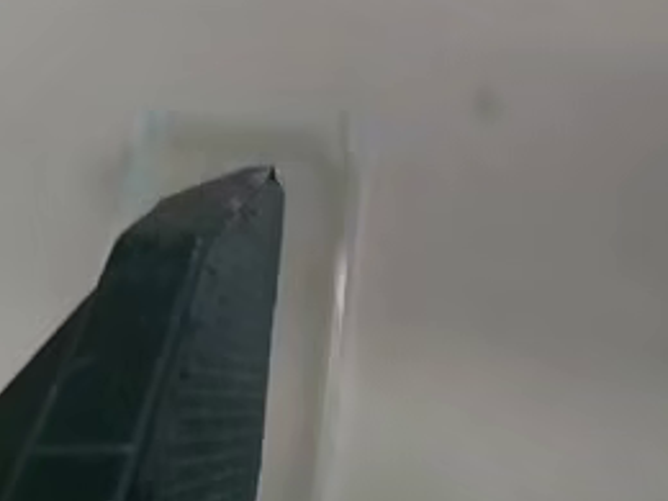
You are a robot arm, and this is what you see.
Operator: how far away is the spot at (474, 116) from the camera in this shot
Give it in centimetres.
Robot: The camera is 24.8 cm from the spot at (474, 116).
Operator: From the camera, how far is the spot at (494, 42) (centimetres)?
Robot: I'd say 26.4 cm.
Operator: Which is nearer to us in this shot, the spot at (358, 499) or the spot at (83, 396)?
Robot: That would be the spot at (83, 396).
